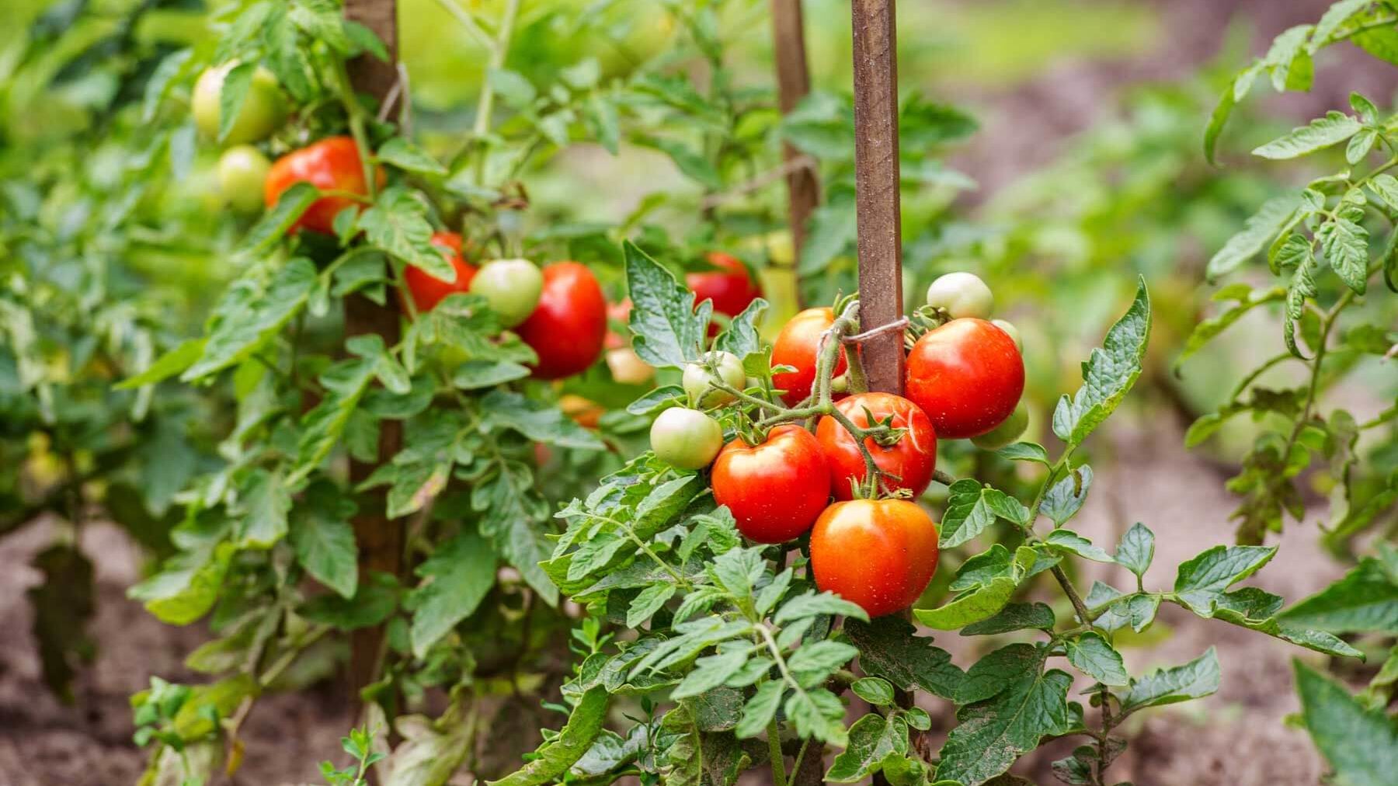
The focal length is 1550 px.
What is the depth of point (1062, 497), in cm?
84.2
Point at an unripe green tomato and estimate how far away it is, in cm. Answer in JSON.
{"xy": [249, 112], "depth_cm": 111.8}
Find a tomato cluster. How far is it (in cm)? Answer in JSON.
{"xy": [835, 457], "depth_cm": 83.2}
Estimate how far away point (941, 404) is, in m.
0.845
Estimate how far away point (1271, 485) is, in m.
1.033
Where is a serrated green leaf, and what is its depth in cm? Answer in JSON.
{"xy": [1106, 373], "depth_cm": 82.3}
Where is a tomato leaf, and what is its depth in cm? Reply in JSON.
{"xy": [662, 312], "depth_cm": 87.9}
